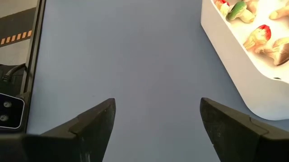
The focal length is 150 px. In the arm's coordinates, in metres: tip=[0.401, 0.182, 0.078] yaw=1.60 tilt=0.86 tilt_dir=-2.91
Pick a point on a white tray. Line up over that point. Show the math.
White tray: pixel (244, 67)
Spot straight below the gripper: (168, 125)
Gap right in the picture ≈ 0.085 m
Gap up in the picture ≈ 0.048 m
Picture right, in the arm's axes = (cos(yaw), sin(yaw)) = (cos(1.60), sin(1.60)) = (-0.029, 1.000)
Picture up, in the arm's axes = (-sin(yaw), cos(yaw)) = (-1.000, -0.029)
Move = gap right × picture right + gap up × picture up = 0.085 × (-0.029, 1.000) + 0.048 × (-1.000, -0.029) = (-0.050, 0.084) m
New position = tip + move = (0.401, 0.182) + (-0.050, 0.084) = (0.351, 0.266) m
Distance to move = √((-0.050)² + 0.084²) = 0.098 m
Lined up before moving (within 0.02 m)? 0.098 ≥ 0.02, so no
